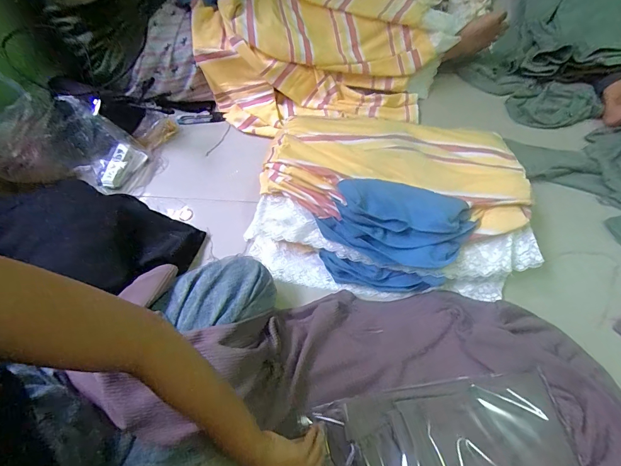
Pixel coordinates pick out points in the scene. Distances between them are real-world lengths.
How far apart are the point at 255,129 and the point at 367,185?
0.385 metres

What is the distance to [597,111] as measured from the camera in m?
0.797

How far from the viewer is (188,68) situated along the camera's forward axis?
30.12 inches

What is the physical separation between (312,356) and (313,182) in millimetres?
266

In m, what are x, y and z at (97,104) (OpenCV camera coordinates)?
(-0.417, -0.251, 0.674)

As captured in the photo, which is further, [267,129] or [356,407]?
[267,129]

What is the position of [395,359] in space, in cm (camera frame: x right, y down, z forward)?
(12.7, 19.0, 53.5)

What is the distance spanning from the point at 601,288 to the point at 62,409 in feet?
2.660

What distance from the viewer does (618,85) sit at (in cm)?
77.2

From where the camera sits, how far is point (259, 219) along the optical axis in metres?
0.595

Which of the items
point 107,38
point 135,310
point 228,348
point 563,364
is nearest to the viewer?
point 135,310

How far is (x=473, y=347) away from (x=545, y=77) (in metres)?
0.701

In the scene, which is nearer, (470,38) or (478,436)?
(478,436)

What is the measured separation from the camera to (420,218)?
0.524m

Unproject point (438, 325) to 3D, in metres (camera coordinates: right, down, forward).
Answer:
(0.202, 0.146, 0.563)

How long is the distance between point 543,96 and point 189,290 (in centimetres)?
89.9

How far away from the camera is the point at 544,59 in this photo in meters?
0.841

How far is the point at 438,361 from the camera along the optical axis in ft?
1.742

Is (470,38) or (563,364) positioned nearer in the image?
(563,364)

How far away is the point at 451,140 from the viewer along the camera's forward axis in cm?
59.2

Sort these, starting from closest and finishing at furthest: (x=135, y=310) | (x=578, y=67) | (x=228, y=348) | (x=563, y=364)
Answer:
(x=135, y=310) → (x=228, y=348) → (x=563, y=364) → (x=578, y=67)

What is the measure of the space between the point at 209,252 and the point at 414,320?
0.389m

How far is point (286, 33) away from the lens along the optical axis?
74.7cm
